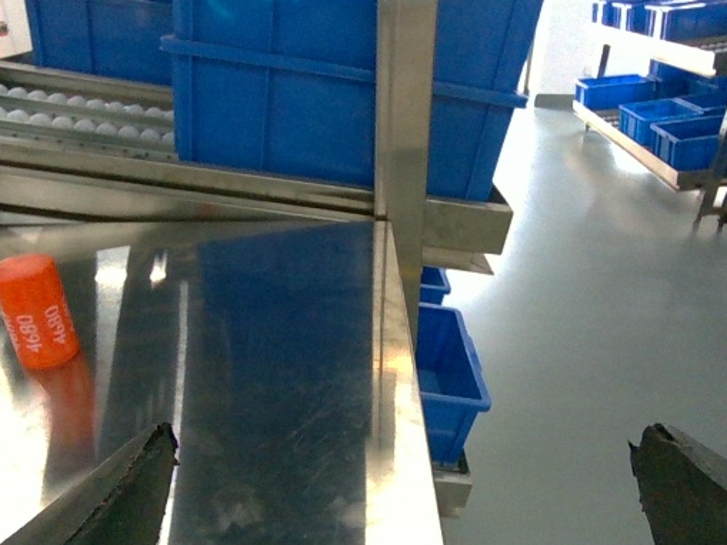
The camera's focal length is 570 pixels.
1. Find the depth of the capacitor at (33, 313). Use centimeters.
43
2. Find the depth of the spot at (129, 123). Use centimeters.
105
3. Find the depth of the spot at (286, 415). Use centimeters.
41
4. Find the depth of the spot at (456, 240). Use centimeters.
82
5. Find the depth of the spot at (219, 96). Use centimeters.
78
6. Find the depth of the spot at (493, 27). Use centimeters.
73
